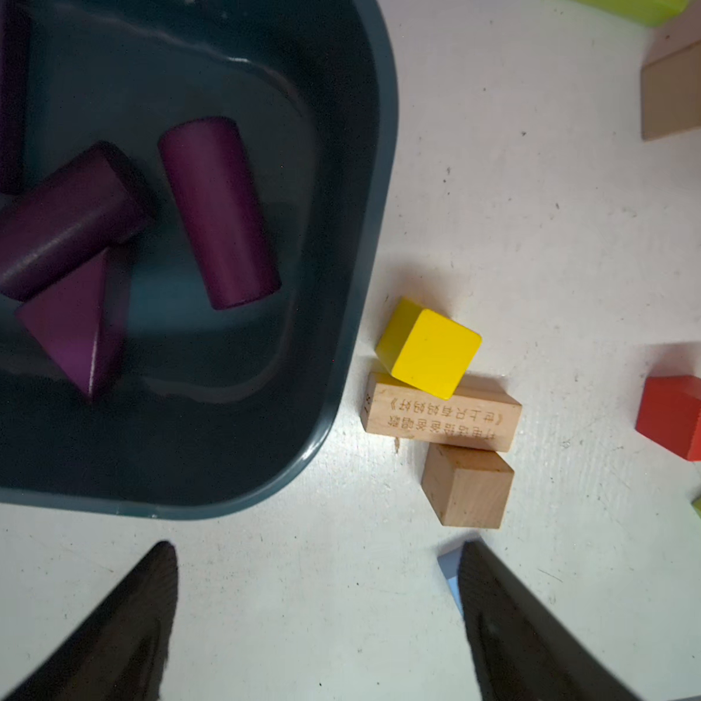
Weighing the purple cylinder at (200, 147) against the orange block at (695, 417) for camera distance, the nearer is the purple cylinder.
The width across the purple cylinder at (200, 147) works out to 3 centimetres.
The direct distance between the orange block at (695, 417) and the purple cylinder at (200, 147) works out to 24 centimetres.
